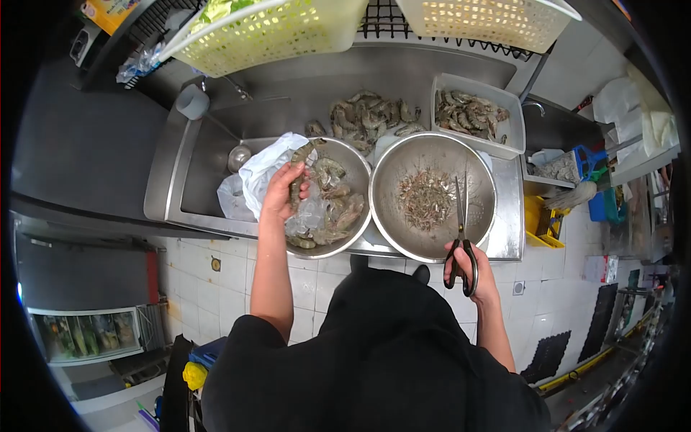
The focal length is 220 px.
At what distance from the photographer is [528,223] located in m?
1.048

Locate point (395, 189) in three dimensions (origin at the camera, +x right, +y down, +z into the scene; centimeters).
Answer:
(13.5, -5.4, 63.2)

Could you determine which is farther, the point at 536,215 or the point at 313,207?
the point at 536,215

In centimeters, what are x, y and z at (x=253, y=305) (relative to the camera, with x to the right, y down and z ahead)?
(-19.6, 19.9, 39.4)

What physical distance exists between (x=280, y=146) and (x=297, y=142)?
47 millimetres

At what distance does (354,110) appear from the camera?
2.360 feet

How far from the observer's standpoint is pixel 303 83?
764 millimetres

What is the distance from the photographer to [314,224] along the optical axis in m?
0.619

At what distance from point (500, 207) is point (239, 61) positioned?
79.9 cm

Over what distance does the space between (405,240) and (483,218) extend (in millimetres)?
223

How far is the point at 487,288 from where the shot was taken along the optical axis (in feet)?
1.095

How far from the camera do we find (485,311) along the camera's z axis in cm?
34.3

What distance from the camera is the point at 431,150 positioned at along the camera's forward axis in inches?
23.07

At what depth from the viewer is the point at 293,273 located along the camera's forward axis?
1566 mm

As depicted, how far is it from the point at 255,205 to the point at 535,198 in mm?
1537

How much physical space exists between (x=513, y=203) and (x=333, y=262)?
1204 millimetres

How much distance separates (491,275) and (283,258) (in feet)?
1.399

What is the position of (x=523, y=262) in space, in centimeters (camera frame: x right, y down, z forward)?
(129.0, 39.5, 121.9)

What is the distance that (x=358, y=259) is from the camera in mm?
1502
